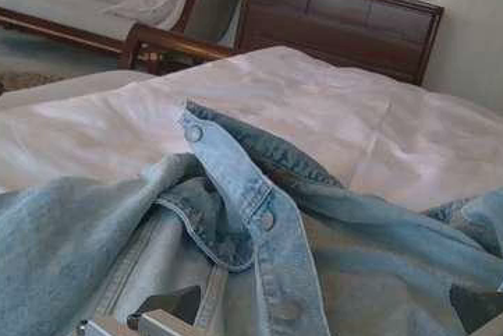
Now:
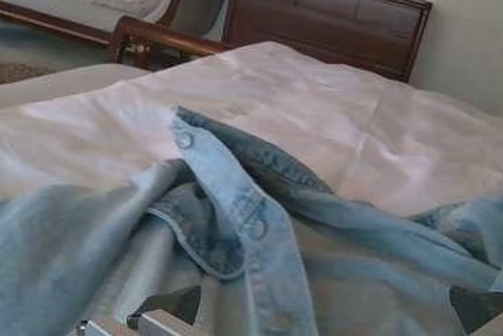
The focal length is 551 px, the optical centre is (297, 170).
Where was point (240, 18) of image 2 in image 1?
[251, 25]
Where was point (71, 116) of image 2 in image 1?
[83, 115]
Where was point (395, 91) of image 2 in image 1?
[406, 92]
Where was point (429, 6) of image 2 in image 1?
[441, 10]
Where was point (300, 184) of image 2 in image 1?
[310, 179]
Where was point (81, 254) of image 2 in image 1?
[90, 242]
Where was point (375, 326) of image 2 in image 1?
[386, 318]
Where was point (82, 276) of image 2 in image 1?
[91, 263]
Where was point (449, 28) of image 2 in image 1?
[461, 33]
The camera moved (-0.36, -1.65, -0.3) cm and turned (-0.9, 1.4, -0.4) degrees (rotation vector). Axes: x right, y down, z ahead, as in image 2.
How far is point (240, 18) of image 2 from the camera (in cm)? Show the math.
In image 1: (251, 25)
Lens distortion: small
With the camera's turn undone = (251, 25) rotated by (0.9, -1.4, 0.4) degrees = (238, 15)
Parallax in y = 15 - 18 = -3 px, too small to triangulate
Depth ≈ 333.3 cm
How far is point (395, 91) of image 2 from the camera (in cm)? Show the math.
In image 1: (406, 92)
Lens distortion: small
With the camera's turn undone = (406, 92) rotated by (0.9, -1.4, 0.4) degrees = (393, 84)
Parallax in y = 84 - 91 = -7 px, too small to triangulate
Depth ≈ 157.2 cm
